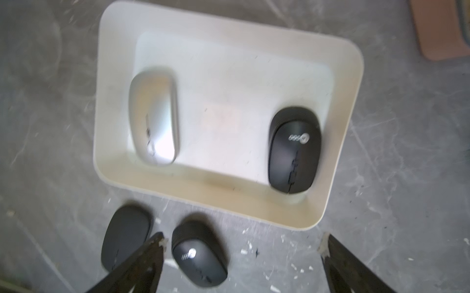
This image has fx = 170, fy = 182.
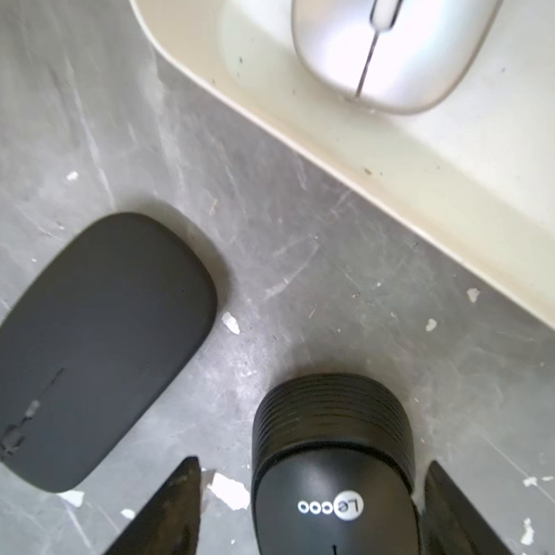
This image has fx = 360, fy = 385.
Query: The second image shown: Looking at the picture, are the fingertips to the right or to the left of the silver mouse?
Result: left
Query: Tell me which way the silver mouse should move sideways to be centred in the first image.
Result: right
